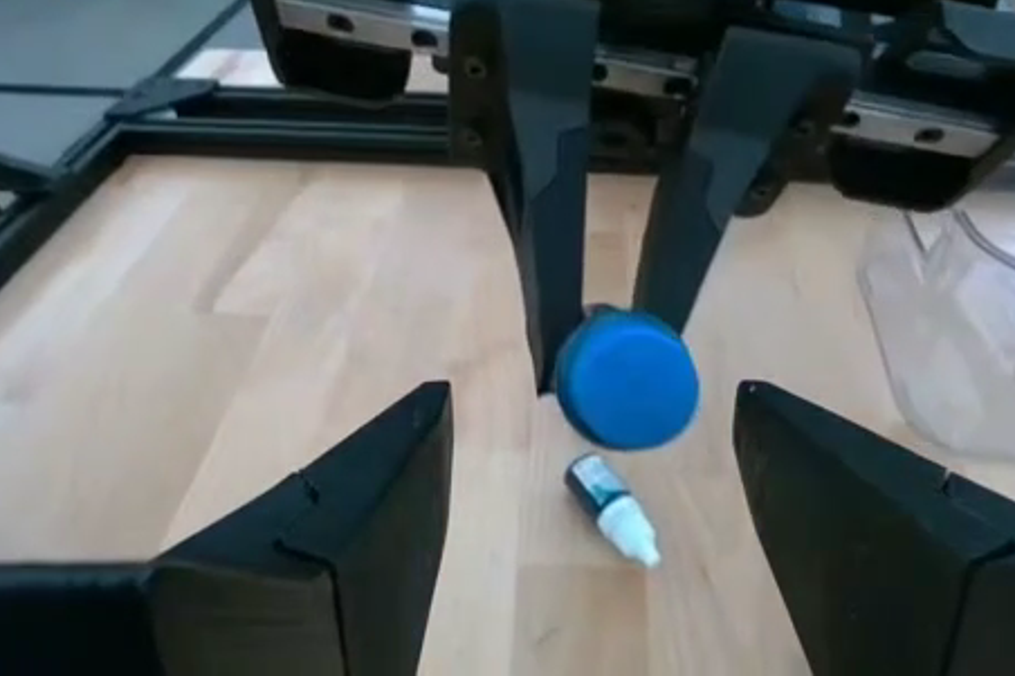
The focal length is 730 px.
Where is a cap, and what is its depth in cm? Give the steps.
Pixel: (625, 373)
Edge pixels: (555, 378), (697, 378)
Size in the image = 697 - 555 = 142 px
Real size ≈ 1.9 cm
Depth = focal length * real size / size in the image = 730 * 1.9 / 142 = 9.8 cm
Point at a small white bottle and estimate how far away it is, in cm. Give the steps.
Pixel: (600, 492)
Edge pixels: (577, 461), (654, 564)
Size in the image = sqrt((654 - 577)^2 + (564 - 461)^2) = 129 px
Real size ≈ 4.7 cm
Depth = focal length * real size / size in the image = 730 * 4.7 / 129 = 26.6 cm
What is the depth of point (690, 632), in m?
0.258
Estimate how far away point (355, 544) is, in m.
0.064
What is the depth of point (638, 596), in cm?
26.8
